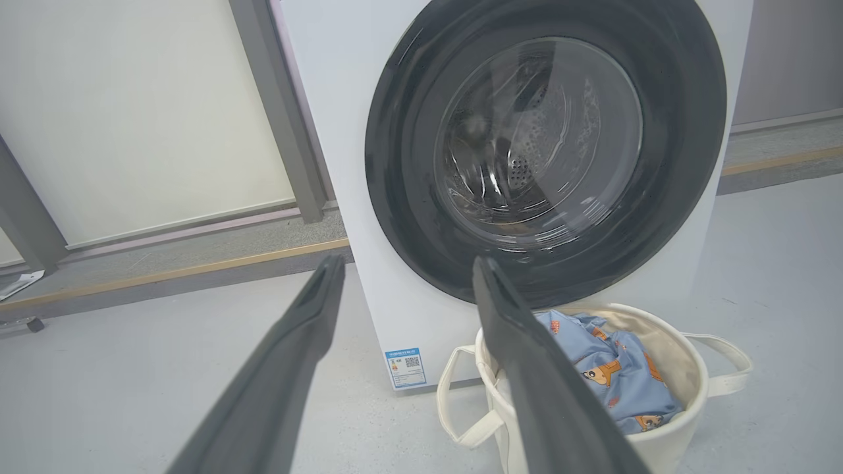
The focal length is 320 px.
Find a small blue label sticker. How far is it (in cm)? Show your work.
Position in the image: (402, 359)
Opposite edges: (390, 371), (421, 364)
Span in the image = √((421 - 390)² + (371 - 364)²) = 32 px
True span ≈ 6.4 cm
Depth = focal length × true span / span in the image = 320 × 6.4 / 32 = 64.0 cm
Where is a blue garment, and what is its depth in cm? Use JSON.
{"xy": [607, 354], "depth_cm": 45.1}
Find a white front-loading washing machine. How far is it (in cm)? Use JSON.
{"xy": [522, 117], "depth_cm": 46.4}
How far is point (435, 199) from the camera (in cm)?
49.2
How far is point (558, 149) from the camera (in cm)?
49.1
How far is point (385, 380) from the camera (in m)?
0.718
